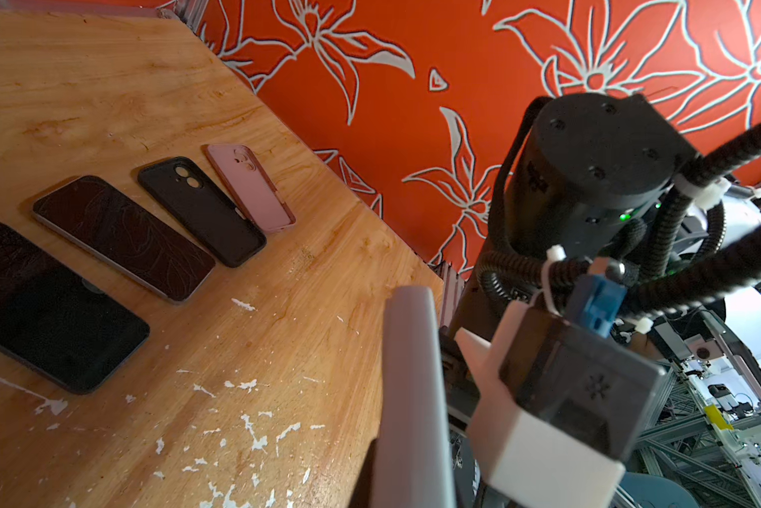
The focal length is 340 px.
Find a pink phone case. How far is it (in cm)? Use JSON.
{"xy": [250, 189], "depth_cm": 50.7}
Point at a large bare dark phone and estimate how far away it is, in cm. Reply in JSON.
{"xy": [27, 305], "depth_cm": 26.4}
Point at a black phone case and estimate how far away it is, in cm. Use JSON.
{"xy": [202, 210], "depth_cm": 42.5}
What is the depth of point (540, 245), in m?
0.17
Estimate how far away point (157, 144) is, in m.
0.44
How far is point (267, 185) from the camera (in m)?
0.54
